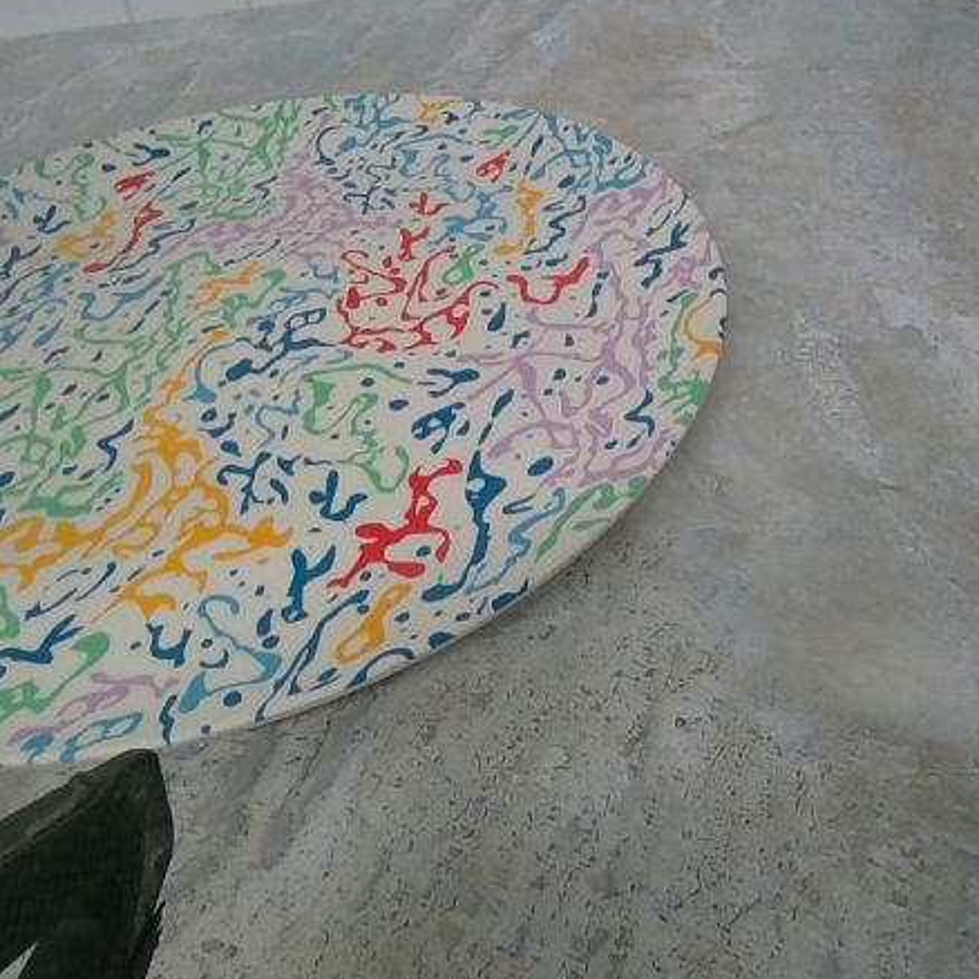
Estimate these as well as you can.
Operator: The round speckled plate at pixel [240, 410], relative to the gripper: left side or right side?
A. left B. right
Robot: A
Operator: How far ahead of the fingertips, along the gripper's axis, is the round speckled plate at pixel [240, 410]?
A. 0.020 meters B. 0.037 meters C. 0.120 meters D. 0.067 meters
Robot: C
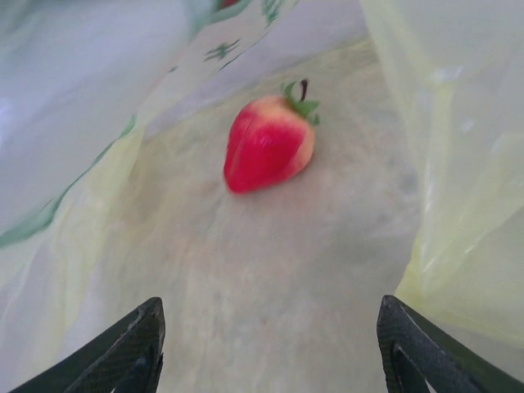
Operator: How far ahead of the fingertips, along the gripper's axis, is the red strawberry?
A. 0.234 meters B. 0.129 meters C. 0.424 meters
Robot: B
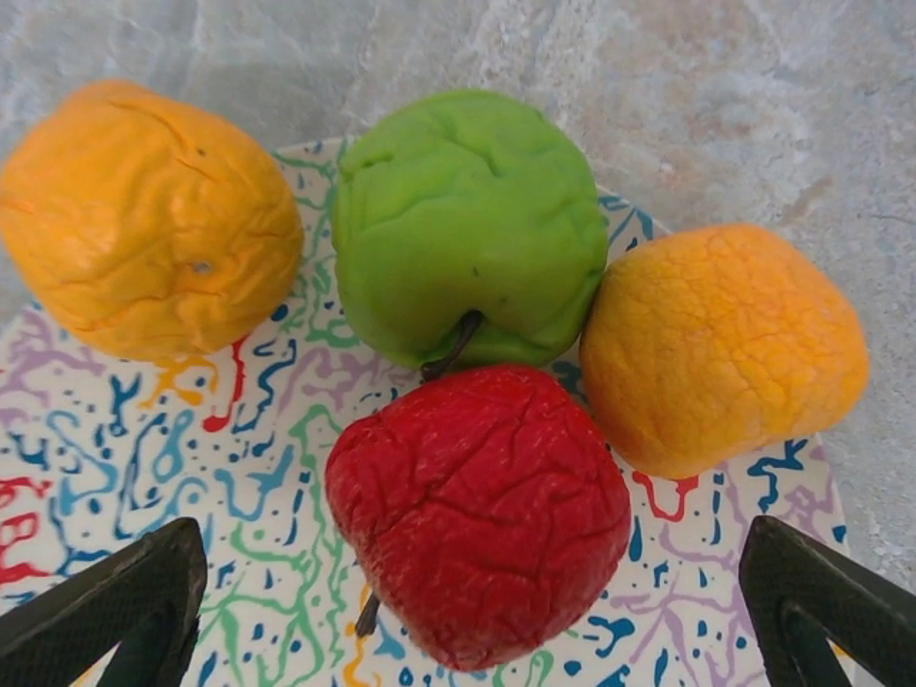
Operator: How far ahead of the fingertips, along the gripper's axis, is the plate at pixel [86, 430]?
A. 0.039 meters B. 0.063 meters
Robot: B
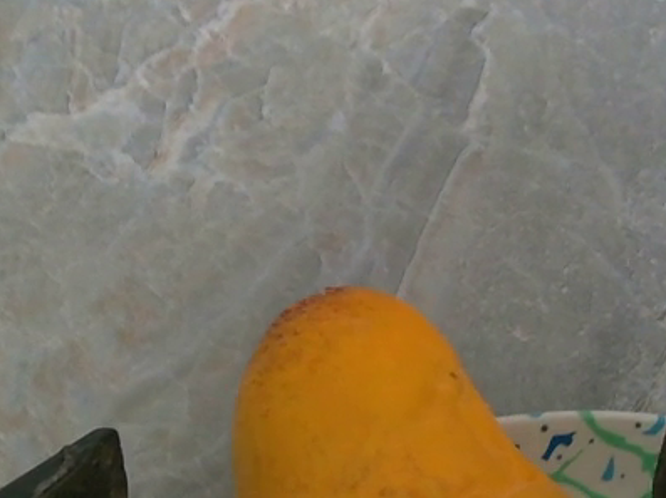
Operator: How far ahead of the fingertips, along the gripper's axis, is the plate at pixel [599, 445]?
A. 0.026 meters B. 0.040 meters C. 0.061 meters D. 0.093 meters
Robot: A
